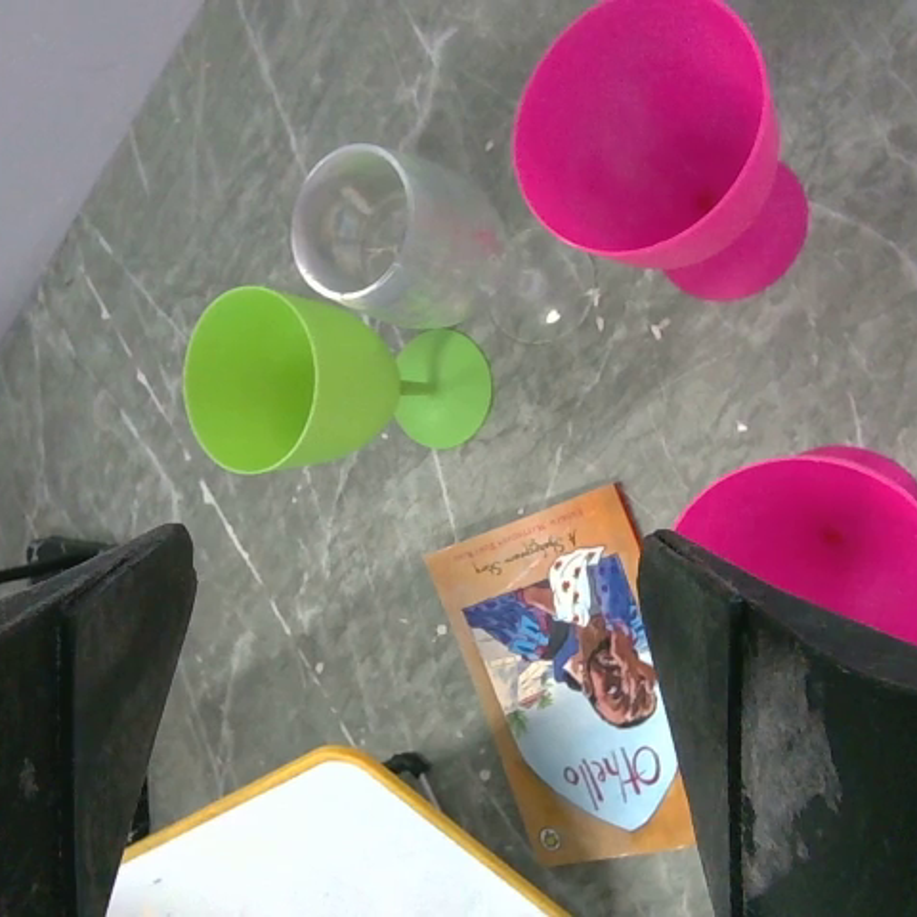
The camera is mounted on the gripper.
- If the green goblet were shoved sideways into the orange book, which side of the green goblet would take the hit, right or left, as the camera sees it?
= right
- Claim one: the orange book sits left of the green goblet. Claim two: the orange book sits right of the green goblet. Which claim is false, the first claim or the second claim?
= the first claim
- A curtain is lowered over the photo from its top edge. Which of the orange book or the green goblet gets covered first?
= the green goblet
